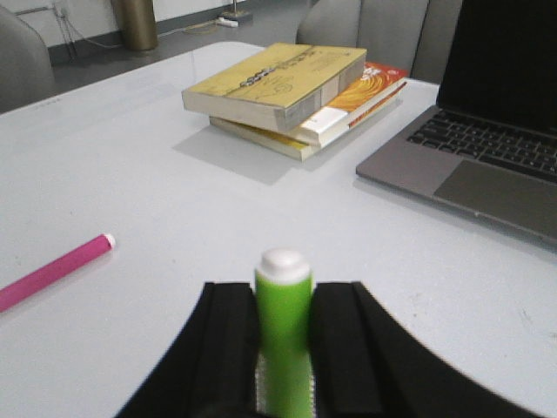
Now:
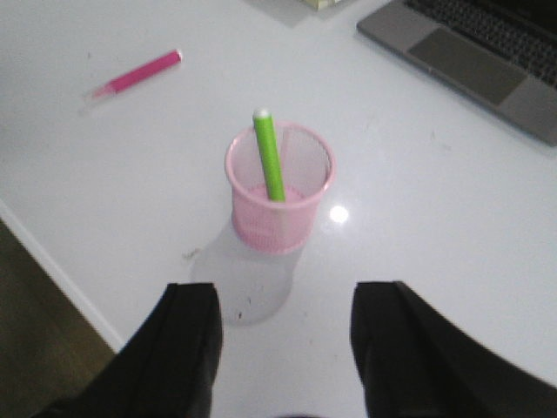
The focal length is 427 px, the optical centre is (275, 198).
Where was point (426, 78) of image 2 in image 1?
[475, 226]
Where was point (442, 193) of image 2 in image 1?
out of view
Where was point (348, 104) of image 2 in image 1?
[373, 279]
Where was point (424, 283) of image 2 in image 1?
out of view
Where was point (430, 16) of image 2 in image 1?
[446, 150]
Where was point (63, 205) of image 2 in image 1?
out of view
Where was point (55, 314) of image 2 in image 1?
out of view
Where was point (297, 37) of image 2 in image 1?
[280, 196]
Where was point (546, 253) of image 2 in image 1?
out of view
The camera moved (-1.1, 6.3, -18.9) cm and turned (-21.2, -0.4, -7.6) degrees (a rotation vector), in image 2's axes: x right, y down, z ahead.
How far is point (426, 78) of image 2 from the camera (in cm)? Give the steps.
In image 1: (475, 226)
Lens distortion: small
Corrected for the turn = (475, 226) rotated by (21.2, 0.4, 7.6) degrees = (491, 92)
Parallax in x = 491 − 426 = 65 px
Pixels from centre = 491 − 275 = 216 px
Depth = (focal length × move right − pixels from centre × move ahead) / parallax = (427 × (-1.1) − 216 × (-18.9)) / 65 = (-469.7 − (-4082.4)) / 65 = 3612.7 / 65 = 55.6 cm
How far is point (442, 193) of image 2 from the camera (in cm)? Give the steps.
In image 1: out of view, so can't triangulate
Depth by eye ≈ 46.2 cm
